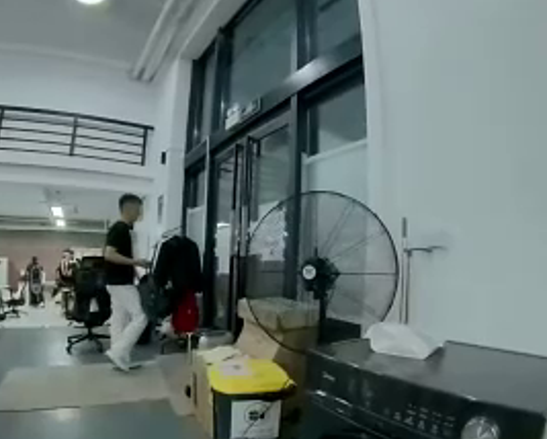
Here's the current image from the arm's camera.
- From where this photo was taken, how far away is pixel (216, 37)?
(A) 4.60 metres
(B) 1.10 metres
(C) 2.25 metres
(D) 9.41 metres
- A
- Would you say pixel (91, 124) or the machine at (433, 411) is farther from the camera?
(A) the machine at (433, 411)
(B) pixel (91, 124)
- B
- How much distance lies between the machine at (433, 411) and pixel (410, 17), point to point?
(A) 6.17 metres
(B) 1.04 metres
(C) 3.41 metres
(D) 1.88 metres
- D
